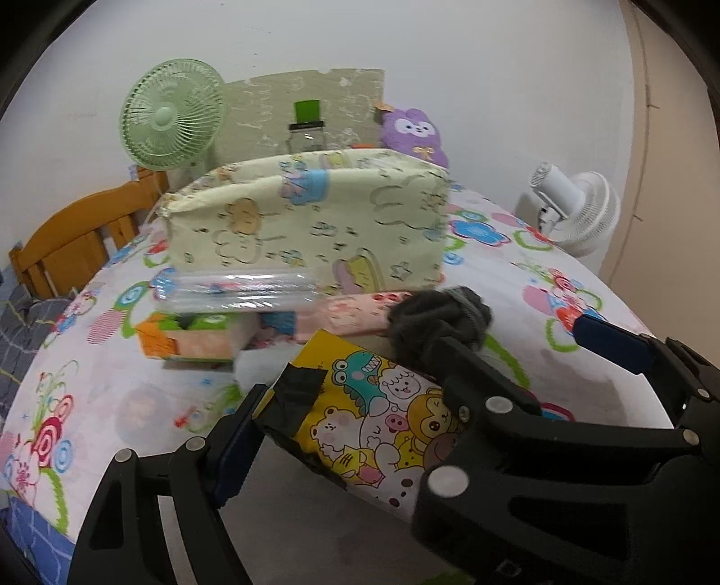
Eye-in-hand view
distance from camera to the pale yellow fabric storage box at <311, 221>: 16.2 centimetres
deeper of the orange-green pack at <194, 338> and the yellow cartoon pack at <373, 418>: The orange-green pack
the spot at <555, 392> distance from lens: 13.8 centimetres
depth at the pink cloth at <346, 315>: 18.4 centimetres
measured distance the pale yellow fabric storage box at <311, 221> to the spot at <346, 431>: 12.5 centimetres
